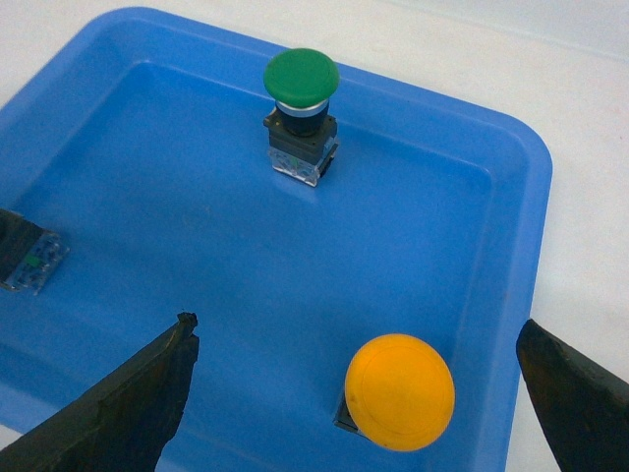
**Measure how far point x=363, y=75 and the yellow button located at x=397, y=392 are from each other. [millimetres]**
approx 215 millimeters

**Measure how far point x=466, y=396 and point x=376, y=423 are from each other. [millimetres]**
approx 82 millimeters

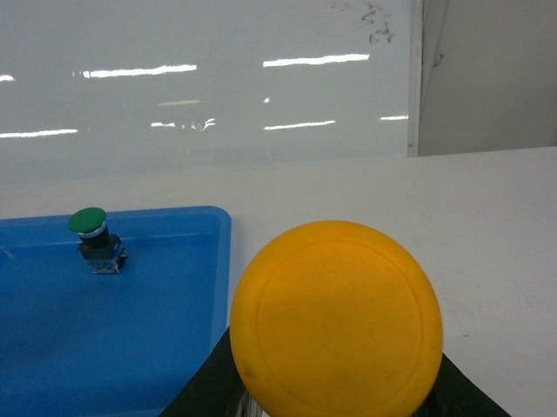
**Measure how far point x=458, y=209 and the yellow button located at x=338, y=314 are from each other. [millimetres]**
approx 497 millimeters

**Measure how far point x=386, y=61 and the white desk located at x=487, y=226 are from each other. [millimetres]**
approx 316 millimeters

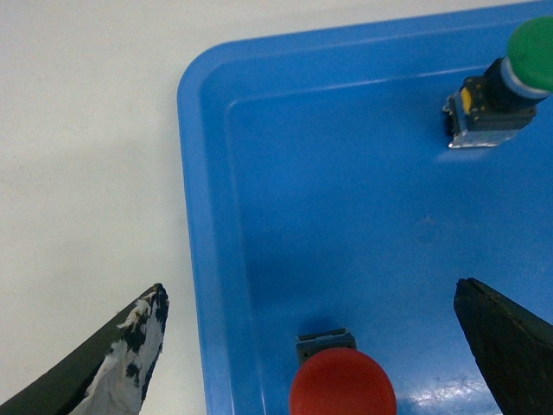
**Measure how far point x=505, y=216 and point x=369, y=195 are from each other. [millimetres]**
approx 87 millimeters

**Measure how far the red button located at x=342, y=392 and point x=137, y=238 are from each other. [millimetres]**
approx 155 millimeters

